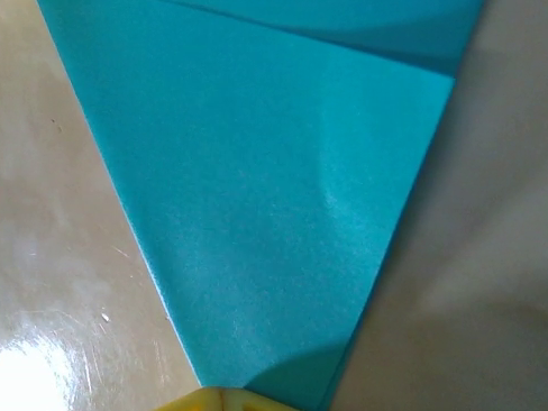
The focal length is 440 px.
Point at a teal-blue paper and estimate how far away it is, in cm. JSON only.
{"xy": [262, 147], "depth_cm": 7.5}
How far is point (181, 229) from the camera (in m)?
0.092
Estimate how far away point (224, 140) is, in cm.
8.0
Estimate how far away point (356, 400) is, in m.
0.076
